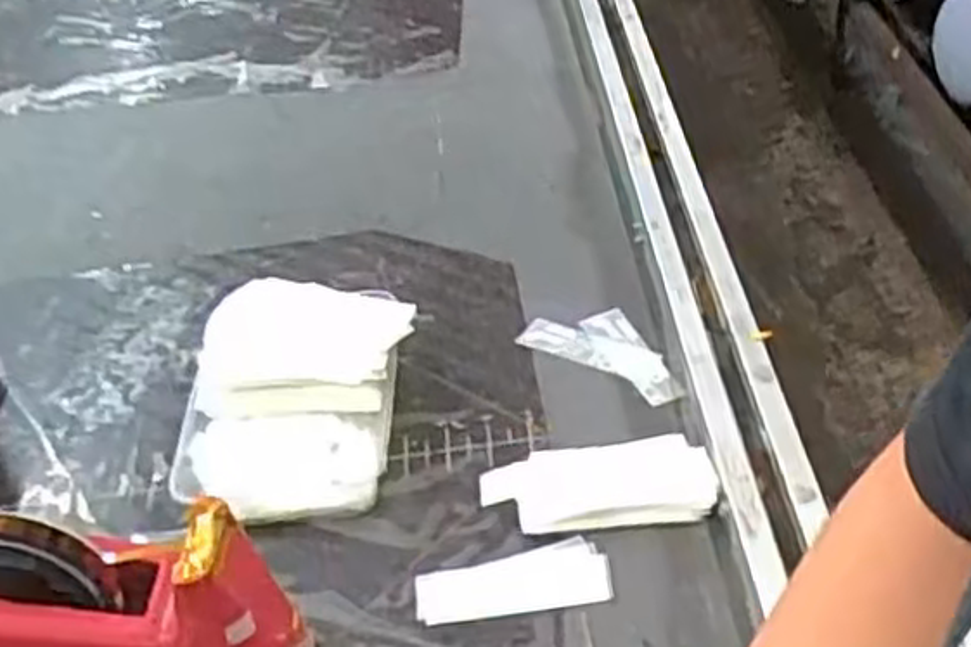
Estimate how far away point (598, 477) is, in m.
0.65
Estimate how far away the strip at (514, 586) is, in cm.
61.2
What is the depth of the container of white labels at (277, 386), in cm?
69.9
